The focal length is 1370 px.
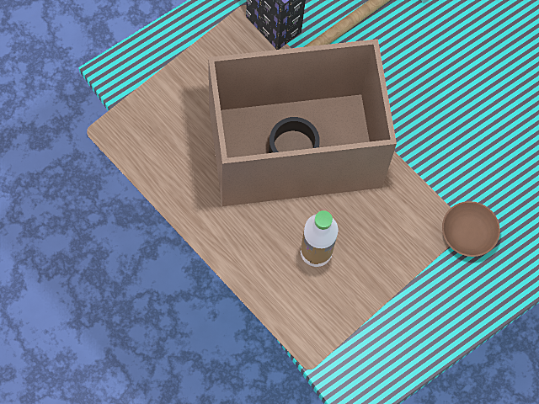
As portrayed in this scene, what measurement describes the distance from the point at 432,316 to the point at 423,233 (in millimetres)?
156

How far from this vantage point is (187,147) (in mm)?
2561

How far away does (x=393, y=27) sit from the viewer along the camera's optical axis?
8.737 ft

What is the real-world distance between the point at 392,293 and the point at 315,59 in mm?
445

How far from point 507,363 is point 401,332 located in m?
0.85

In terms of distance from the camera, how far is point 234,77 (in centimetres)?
245.6

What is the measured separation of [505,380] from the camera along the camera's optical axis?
10.568ft

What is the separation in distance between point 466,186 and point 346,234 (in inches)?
9.70

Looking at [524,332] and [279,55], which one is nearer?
[279,55]

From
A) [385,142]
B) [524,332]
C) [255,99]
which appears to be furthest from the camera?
[524,332]

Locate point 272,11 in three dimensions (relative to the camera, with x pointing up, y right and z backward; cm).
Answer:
(35.1, 0.5, -251.7)

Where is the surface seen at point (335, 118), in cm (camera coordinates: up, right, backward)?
(15.8, 12.5, -258.8)

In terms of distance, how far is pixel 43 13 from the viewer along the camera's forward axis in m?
3.50

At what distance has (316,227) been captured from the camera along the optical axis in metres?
2.35

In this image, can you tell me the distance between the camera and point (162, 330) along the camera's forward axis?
3.23 metres

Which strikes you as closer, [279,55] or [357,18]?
[279,55]

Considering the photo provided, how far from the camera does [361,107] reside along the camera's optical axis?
2.60 metres
